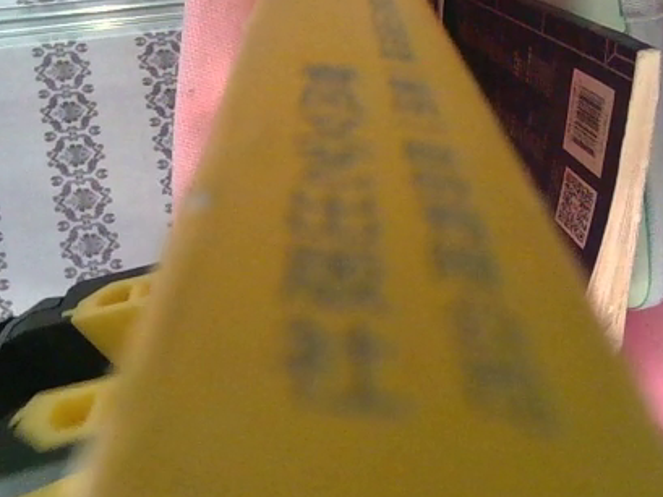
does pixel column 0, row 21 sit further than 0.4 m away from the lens yes
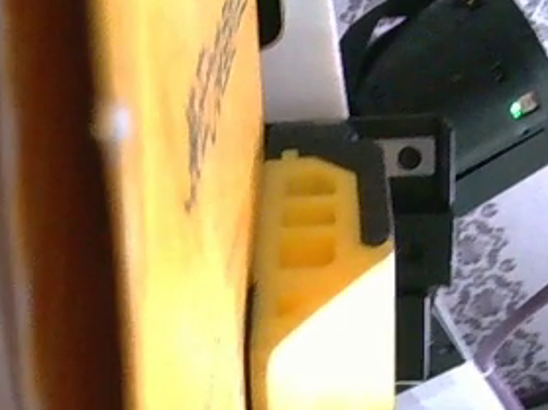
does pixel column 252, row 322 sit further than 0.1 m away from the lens yes
